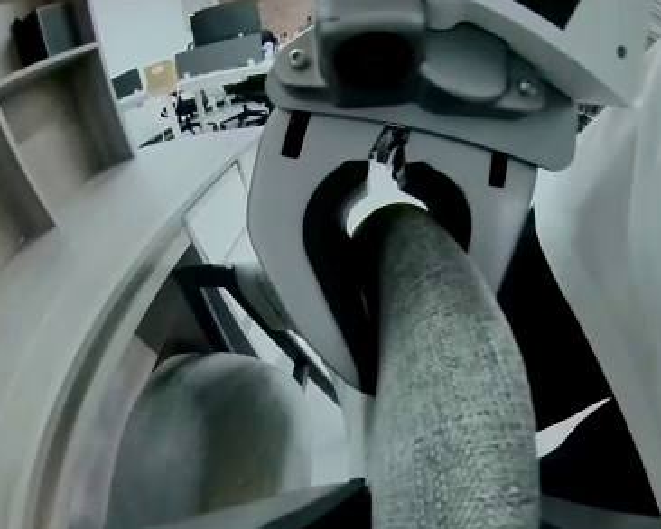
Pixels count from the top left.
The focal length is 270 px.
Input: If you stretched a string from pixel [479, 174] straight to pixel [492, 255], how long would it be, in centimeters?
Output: 3.2 centimeters.
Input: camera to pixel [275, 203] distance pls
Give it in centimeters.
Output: 11.0 centimeters.
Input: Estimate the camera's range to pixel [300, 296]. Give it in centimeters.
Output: 10.9 centimeters.
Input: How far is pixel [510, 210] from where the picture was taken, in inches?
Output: 3.7 inches.
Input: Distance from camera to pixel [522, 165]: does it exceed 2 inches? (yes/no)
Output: Yes.
